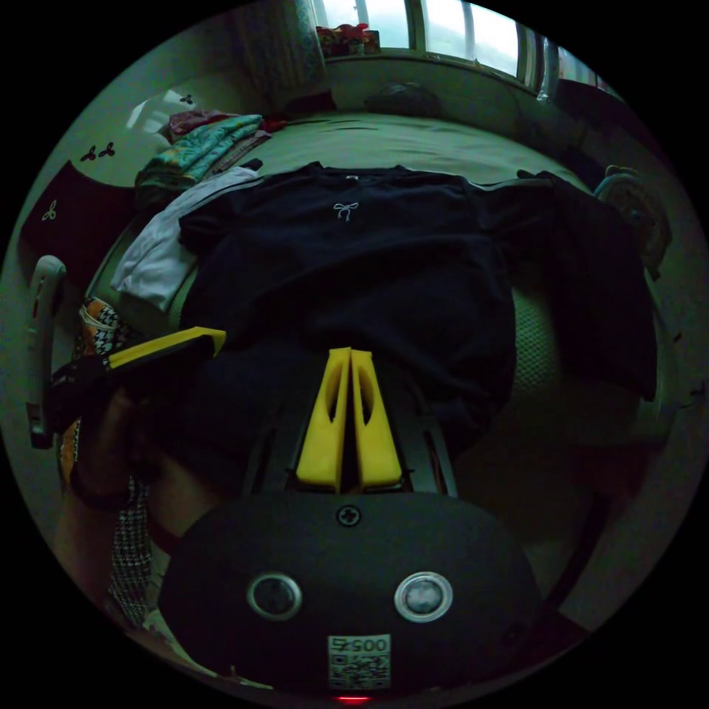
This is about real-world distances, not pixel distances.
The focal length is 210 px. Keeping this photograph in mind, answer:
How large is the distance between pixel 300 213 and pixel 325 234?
8.4 centimetres

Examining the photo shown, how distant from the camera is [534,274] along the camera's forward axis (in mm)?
232

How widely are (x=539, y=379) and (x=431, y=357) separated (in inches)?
5.91

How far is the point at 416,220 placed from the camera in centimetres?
27.6

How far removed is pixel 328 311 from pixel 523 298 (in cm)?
26.7

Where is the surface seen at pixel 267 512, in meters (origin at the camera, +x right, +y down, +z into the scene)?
(-0.024, 0.042, 0.044)

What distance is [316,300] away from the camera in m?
0.243

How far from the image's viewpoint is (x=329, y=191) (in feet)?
1.055

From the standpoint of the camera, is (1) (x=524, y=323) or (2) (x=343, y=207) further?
(2) (x=343, y=207)

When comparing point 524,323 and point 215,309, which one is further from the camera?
point 215,309

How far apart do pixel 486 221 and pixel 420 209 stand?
11.4cm

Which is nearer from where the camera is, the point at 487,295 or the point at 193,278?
the point at 487,295

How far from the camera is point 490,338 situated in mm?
204

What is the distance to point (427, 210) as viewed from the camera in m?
0.278

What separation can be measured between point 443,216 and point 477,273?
13.2 cm

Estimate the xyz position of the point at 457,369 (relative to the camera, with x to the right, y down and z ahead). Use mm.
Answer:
(109, 10, 206)

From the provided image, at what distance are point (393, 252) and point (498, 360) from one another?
7.19 inches

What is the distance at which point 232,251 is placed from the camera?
0.294m

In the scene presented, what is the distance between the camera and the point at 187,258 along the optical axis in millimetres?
316

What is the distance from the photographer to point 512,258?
0.756ft

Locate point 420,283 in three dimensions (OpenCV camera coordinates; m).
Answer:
(0.078, -0.092, 0.233)
